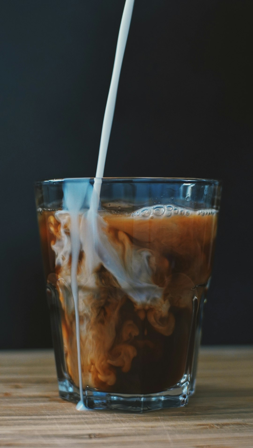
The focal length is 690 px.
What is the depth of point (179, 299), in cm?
32.6
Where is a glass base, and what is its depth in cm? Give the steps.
Pixel: (127, 399)
Edge pixels: (60, 395), (187, 399)
Span in pixels = sqrt((187 - 60)^2 + (399 - 395)^2) = 127 px
True span ≈ 6.0 cm
Depth = focal length * true span / span in pixels = 690 * 6.0 / 127 = 32.6 cm
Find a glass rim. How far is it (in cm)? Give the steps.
Pixel: (135, 179)
Edge pixels: (34, 182), (221, 181)
Span in pixels = sqrt((221 - 34)^2 + (182 - 181)^2) = 187 px
True span ≈ 8.5 cm
Depth = focal length * true span / span in pixels = 690 * 8.5 / 187 = 31.4 cm
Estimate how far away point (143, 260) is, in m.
0.313
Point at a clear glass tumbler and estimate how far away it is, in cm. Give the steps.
Pixel: (128, 285)
Edge pixels: (126, 409), (130, 178)
Span in pixels = sqrt((130 - 126)^2 + (409 - 178)^2) = 231 px
True span ≈ 10.8 cm
Depth = focal length * true span / span in pixels = 690 * 10.8 / 231 = 32.3 cm
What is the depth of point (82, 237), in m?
0.316
